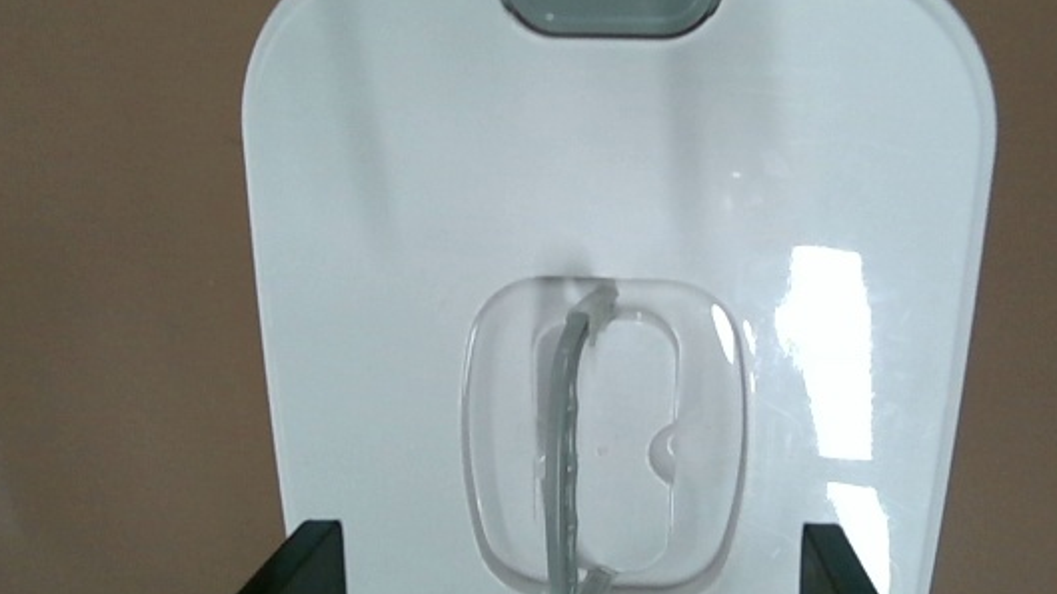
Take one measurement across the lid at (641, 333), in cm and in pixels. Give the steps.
Actual size ≈ 23.3 cm
Edges: (264, 333), (968, 333)
Size in pixels = 968 − 264 = 704 px
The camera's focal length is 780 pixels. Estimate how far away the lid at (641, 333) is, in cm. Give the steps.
Distance from the camera = focal length × actual size / size in pixels = 780 × 23.3 / 704 = 25.8 cm
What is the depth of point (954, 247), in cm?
24.0
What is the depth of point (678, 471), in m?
0.266
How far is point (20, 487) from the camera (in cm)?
46.0
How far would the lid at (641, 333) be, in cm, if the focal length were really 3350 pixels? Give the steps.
Distance from the camera = focal length × actual size / size in pixels = 3350 × 23.3 / 704 = 110.9 cm
